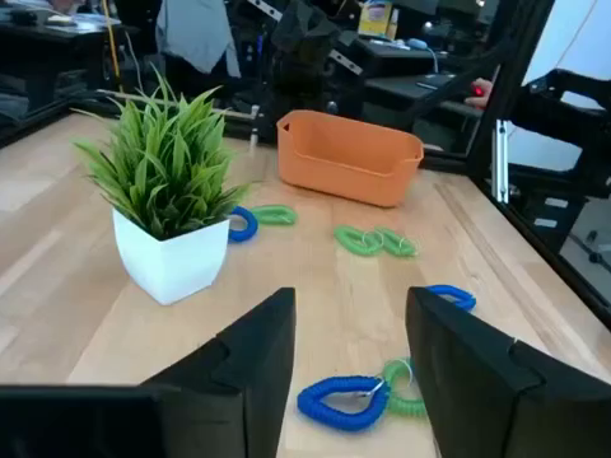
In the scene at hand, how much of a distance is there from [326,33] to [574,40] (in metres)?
2.119

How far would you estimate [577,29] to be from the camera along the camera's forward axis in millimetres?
1997

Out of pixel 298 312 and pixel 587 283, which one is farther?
pixel 587 283

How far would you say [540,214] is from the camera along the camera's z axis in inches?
31.77

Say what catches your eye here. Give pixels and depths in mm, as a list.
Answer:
- blue keychain [343, 398]: 282 mm

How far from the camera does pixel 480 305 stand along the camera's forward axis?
406 mm

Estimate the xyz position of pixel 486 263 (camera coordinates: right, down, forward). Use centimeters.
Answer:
(21.7, 4.2, 48.6)

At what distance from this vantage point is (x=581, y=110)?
739 millimetres

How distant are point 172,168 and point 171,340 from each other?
0.125 m

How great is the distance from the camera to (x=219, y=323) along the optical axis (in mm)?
326

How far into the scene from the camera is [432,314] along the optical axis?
94 mm

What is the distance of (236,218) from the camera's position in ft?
1.560

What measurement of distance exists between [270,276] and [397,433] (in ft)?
0.589

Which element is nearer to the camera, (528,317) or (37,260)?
(37,260)

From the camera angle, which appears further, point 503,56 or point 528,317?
point 503,56

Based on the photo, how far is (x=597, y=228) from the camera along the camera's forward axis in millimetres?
3121

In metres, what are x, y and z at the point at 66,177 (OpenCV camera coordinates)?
(-0.287, -0.062, 0.501)

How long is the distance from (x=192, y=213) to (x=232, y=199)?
1.32 inches
